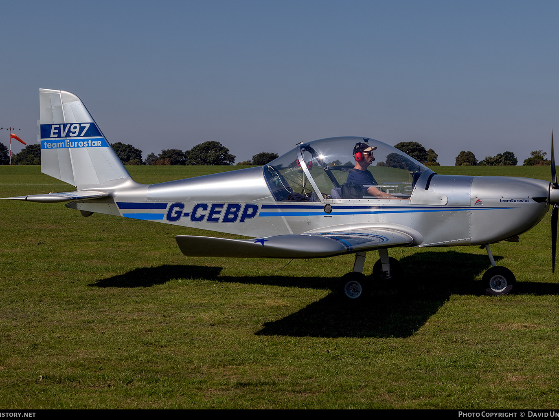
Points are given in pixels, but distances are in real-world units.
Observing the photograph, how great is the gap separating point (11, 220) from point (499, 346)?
53.4 ft

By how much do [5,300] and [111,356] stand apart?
311 cm

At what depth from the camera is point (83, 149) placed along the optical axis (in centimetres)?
891

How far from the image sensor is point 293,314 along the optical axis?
662 centimetres

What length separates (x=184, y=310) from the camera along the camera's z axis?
683cm

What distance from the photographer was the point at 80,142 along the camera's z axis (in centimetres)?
893

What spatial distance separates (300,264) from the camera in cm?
1015

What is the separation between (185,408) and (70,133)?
6.51 meters

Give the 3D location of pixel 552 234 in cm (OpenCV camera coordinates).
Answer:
(400, 36, 724)

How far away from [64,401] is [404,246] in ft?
14.2

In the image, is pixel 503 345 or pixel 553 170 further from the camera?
pixel 553 170

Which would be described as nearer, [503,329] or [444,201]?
[503,329]

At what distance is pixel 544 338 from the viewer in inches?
218

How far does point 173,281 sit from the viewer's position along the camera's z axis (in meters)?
8.54

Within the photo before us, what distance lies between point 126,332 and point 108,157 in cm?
404

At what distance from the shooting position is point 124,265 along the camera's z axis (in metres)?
10.0

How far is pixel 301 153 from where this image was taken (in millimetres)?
7477

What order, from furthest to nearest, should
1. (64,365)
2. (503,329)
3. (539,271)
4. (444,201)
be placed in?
(539,271), (444,201), (503,329), (64,365)

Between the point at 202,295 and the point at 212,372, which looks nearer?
the point at 212,372

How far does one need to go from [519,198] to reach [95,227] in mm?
12807

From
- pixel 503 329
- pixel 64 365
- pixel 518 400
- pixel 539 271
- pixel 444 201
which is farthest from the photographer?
pixel 539 271

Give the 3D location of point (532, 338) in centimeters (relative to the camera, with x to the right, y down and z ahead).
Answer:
(284, 144, 555)

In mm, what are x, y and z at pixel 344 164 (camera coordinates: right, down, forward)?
(958, -673, 7298)
